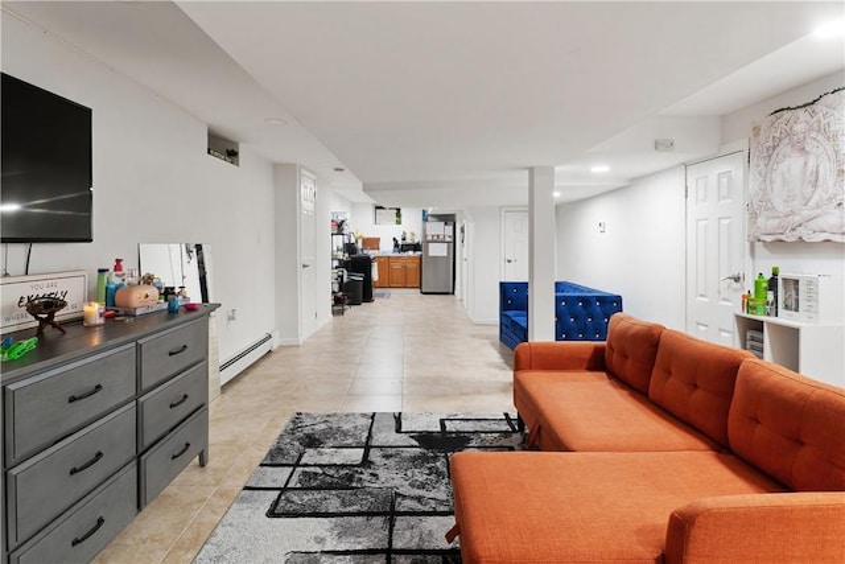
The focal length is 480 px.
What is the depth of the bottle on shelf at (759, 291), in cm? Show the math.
Edge pixels: (760, 272), (757, 315)
Actual span ≈ 30.6 cm
Span in pixels = √((760 − 757)² + (315 − 272)²) = 43 px
Distance = focal length × actual span ÷ span in pixels = 480 × 30.6 ÷ 43 = 341.6 cm
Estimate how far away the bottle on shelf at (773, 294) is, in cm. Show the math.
Edge pixels: (773, 266), (772, 316)
Actual span ≈ 35.8 cm
Span in pixels = √((773 − 772)² + (316 − 266)²) = 50 px
Distance = focal length × actual span ÷ span in pixels = 480 × 35.8 ÷ 50 = 343.7 cm
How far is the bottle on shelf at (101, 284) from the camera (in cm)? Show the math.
Edge pixels: (103, 268), (100, 303)
Actual span ≈ 18.8 cm
Span in pixels = √((103 − 100)² + (303 − 268)²) = 35 px
Distance = focal length × actual span ÷ span in pixels = 480 × 18.8 ÷ 35 = 257.8 cm
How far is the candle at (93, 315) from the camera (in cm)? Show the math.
Edge pixels: (93, 301), (93, 326)
Actual span ≈ 11.3 cm
Span in pixels = 326 − 301 = 25 px
Distance = focal length × actual span ÷ span in pixels = 480 × 11.3 ÷ 25 = 217.0 cm
